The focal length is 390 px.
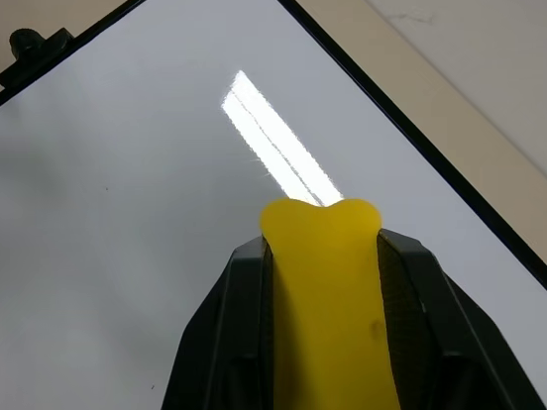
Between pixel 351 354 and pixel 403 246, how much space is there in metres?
0.03

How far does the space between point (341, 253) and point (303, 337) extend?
0.074ft

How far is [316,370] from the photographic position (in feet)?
0.27

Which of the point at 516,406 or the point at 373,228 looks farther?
the point at 373,228

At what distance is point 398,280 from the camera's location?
0.08 meters

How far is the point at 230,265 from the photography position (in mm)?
83

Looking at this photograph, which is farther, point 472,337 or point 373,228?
point 373,228

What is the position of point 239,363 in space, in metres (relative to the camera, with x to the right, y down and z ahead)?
(-0.005, 0.025, 0.061)

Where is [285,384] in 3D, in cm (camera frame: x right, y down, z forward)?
(0.3, 4.0, 8.6)

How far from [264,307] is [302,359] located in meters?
0.02

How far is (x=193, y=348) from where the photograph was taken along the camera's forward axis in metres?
0.07

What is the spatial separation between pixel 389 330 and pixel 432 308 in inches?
0.74

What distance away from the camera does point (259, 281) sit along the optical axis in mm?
77

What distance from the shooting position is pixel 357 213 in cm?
10.8

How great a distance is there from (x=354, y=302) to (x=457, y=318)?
2.6 cm

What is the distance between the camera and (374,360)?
0.08 m

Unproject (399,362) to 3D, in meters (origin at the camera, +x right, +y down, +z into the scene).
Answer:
(0.025, 0.032, 0.077)

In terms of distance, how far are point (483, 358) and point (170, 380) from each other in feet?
0.16

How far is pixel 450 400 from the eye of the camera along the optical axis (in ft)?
0.21

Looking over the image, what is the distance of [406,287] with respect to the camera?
0.08 meters
